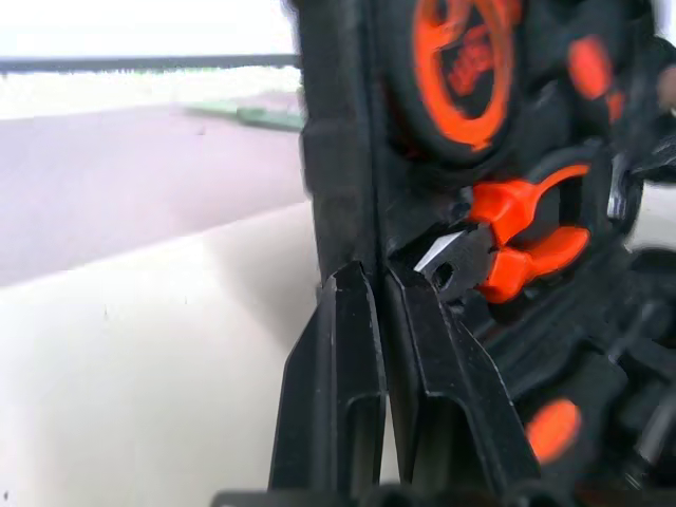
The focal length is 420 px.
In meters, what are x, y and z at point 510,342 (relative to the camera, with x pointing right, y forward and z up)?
(0.055, 0.133, -0.028)

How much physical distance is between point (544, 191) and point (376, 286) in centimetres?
8.6

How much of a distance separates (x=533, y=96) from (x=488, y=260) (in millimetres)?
58

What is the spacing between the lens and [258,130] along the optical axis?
0.460m

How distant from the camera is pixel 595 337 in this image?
0.481 ft

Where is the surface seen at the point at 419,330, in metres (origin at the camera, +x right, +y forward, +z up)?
(0.013, 0.068, -0.012)

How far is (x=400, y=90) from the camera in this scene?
8.8 centimetres

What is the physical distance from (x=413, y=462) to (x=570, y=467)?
8.1 centimetres

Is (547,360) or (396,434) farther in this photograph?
(547,360)

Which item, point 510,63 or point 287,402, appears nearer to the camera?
point 287,402

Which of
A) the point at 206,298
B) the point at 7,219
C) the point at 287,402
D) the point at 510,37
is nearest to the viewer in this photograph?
the point at 287,402

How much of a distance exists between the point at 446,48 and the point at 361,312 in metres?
0.068

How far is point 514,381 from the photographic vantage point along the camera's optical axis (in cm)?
12.9

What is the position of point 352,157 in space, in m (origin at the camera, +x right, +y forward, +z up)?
(0.003, 0.091, 0.022)

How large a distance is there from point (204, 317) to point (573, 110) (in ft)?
0.545

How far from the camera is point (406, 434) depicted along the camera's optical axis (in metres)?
0.065

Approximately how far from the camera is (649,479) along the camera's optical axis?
0.118 meters

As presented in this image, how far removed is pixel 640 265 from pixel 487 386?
157 millimetres

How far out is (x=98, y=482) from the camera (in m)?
0.117

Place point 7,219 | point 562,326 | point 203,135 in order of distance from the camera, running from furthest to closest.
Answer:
point 203,135, point 7,219, point 562,326

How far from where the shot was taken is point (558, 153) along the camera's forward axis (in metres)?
0.143

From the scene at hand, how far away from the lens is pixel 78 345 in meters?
0.160
